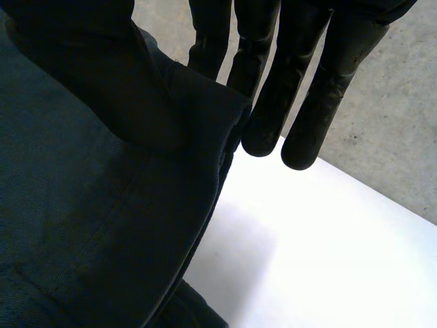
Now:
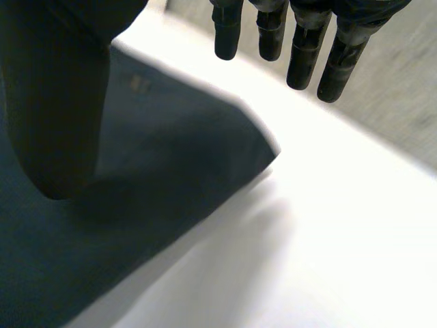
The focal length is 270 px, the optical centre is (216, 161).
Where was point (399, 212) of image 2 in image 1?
[343, 224]
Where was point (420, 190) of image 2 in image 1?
[358, 200]
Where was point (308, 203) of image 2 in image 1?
[264, 226]
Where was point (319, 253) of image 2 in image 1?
[278, 276]
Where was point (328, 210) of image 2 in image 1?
[282, 230]
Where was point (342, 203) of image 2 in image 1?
[293, 222]
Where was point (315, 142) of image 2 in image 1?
[264, 164]
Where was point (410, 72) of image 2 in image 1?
hidden
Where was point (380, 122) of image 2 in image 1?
hidden
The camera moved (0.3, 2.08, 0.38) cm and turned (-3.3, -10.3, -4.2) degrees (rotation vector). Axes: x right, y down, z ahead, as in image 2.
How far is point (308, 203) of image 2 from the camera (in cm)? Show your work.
In image 1: (264, 226)
Lens distortion: small
Without the rotation = (264, 226) rotated by (3.3, 10.3, 4.2) degrees = (311, 218)
Disparity in y = 218 - 203 = 15 px
Pixels from centre = 218 - 161 = 57 px
Depth = (focal length * move down - pixels from centre * move ahead) / disparity = (270 * 2.08 - 57 * 0.38) / 15 = (561.6 - 21.66) / 15 = 539.94 / 15 = 36.0 cm
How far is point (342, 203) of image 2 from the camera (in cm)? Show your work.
In image 1: (293, 222)
Lens distortion: small
Without the rotation = (293, 222) rotated by (3.3, 10.3, 4.2) degrees = (343, 217)
Disparity in y = 217 - 203 = 14 px
Pixels from centre = 217 - 161 = 56 px
Depth = (focal length * move down - pixels from centre * move ahead) / disparity = (270 * 2.08 - 56 * 0.38) / 14 = (561.6 - 21.28) / 14 = 540.32 / 14 = 38.6 cm
